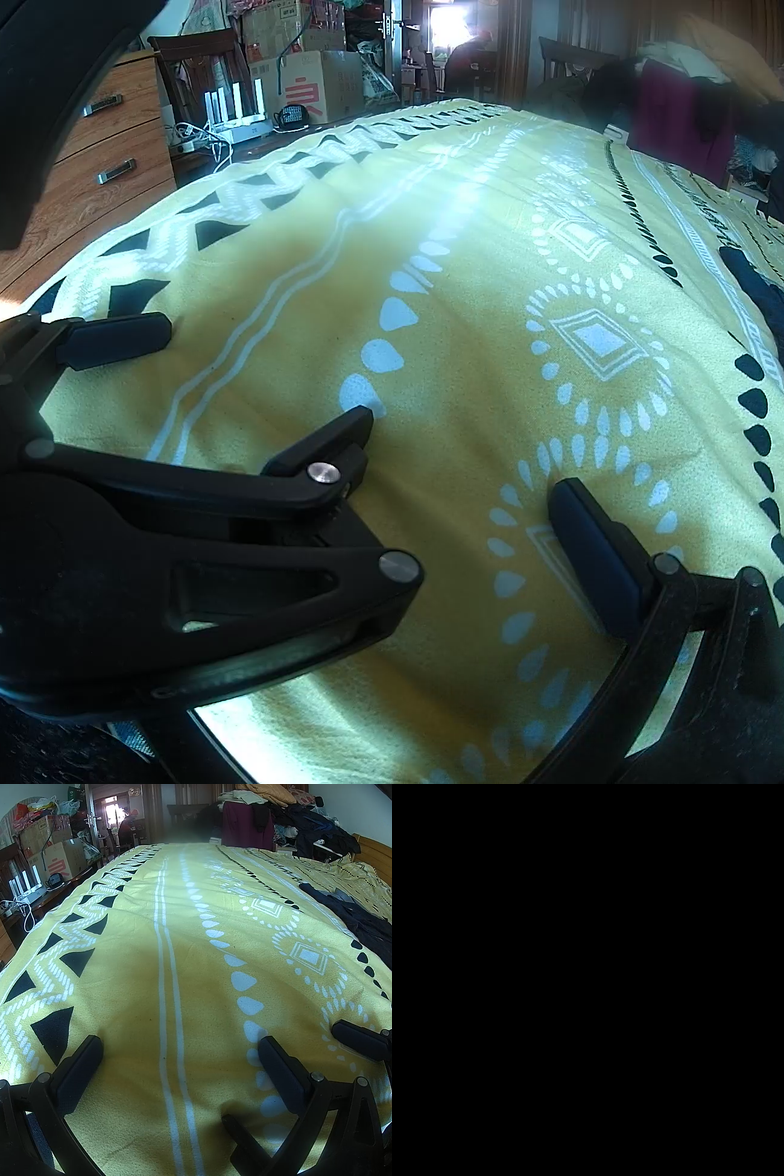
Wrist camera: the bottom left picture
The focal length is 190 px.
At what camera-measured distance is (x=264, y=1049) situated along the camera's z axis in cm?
11.8

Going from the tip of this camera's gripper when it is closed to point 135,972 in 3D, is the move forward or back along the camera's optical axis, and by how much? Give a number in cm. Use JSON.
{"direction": "forward", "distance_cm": 5.1}

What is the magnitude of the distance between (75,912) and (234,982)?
314 mm

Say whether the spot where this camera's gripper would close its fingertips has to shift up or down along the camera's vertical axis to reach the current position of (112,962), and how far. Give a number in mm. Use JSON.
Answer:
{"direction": "up", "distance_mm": 59}

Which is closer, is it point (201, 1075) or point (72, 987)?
point (201, 1075)

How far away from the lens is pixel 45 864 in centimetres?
78.6

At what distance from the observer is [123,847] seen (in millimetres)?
1940

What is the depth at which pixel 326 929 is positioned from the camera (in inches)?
9.37

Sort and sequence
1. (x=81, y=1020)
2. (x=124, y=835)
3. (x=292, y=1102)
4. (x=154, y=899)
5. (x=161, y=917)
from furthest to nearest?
(x=124, y=835) > (x=154, y=899) > (x=161, y=917) > (x=81, y=1020) > (x=292, y=1102)

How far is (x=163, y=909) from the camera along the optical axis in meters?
0.279

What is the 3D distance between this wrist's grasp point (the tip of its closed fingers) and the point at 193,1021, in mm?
19

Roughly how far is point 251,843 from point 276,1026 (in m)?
1.683

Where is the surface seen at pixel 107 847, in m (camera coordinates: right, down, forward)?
(-1.213, -1.904, 1.923)

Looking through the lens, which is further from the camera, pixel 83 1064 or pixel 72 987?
pixel 72 987

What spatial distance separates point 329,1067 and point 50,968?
0.310 metres

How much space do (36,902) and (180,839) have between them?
4.353 ft

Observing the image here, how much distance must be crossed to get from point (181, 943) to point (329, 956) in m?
0.201

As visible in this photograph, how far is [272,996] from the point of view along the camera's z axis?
0.538 ft

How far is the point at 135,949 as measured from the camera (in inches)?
8.07

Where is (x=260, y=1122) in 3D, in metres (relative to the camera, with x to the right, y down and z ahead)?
(0.045, 0.092, 0.090)

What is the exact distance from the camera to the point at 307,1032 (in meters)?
0.138

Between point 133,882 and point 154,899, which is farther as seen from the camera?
point 133,882

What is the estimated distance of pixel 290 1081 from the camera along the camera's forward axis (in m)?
0.078

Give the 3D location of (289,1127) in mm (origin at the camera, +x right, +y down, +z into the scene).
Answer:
(66, 98, 83)

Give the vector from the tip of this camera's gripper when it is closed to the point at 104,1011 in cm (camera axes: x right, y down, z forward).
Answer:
(-6.9, -1.2, 1.7)

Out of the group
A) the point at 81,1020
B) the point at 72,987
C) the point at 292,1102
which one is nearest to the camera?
the point at 292,1102

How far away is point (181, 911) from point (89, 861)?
166.1 centimetres
